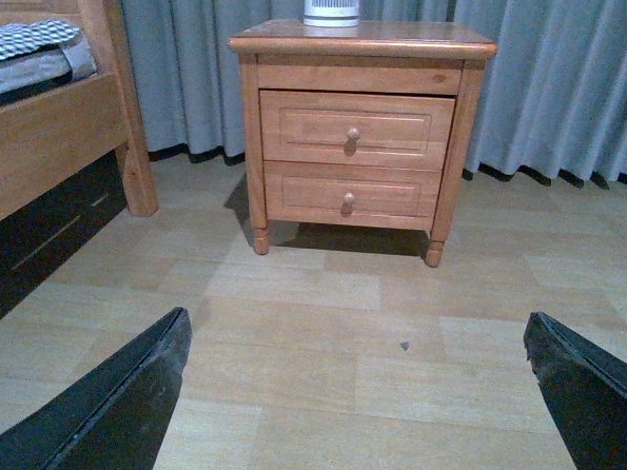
Query: From the camera, how far is the spot at (260, 162)? A rough figure will do. Answer in a sentence.
Result: The distance between the lens and the spot at (260, 162) is 87 centimetres.
Query: So how far away from us is the bed @ (44, 138) in this picture? A rough figure will do. Answer in a sentence.
Result: The depth at the bed @ (44, 138) is 75 centimetres.
Query: camera to the spot at (560, 136) distance pls
A rough figure will do. Answer in a sentence.
Result: The spot at (560, 136) appears at a camera distance of 124 centimetres.
